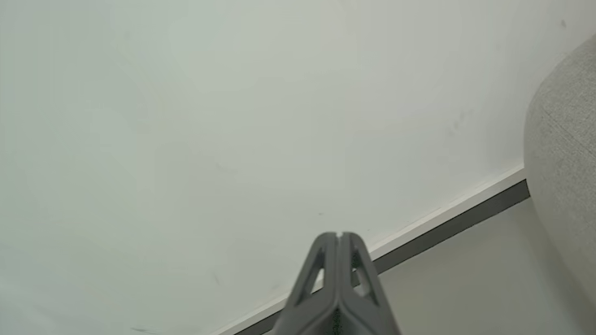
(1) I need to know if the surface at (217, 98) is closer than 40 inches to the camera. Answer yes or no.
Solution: Yes
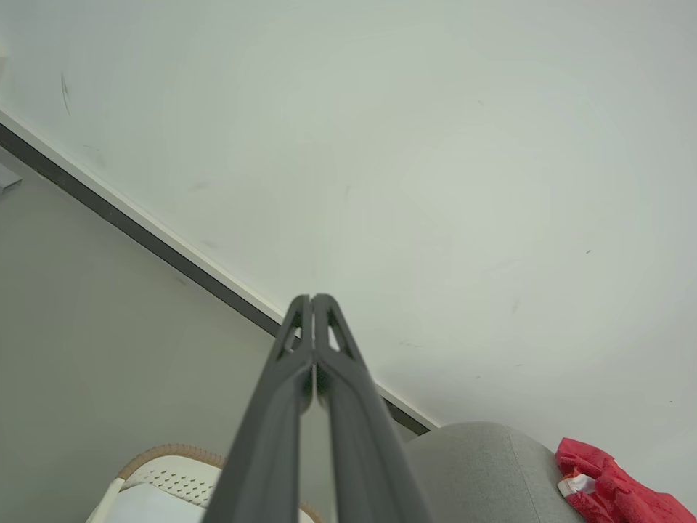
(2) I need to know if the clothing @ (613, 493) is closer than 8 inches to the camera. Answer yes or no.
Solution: No
